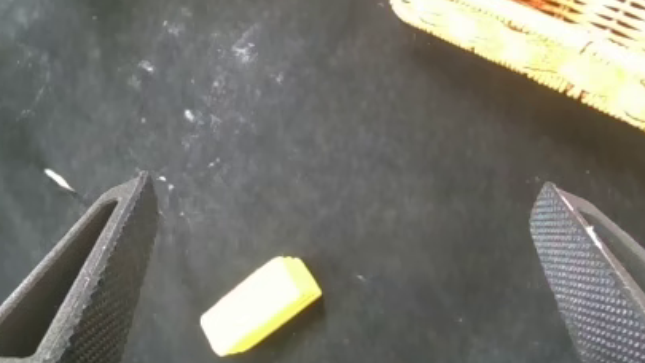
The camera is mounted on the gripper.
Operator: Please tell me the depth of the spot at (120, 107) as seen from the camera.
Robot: 40.3 centimetres.
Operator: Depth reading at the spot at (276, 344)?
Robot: 31.5 centimetres.
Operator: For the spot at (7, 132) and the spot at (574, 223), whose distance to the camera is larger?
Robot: The spot at (7, 132).
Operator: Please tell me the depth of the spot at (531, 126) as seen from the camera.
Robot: 28.3 centimetres.
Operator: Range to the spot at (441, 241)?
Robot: 28.9 centimetres.
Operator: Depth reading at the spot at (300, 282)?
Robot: 29.6 centimetres.
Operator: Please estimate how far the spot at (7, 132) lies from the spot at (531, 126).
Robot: 42.5 centimetres.
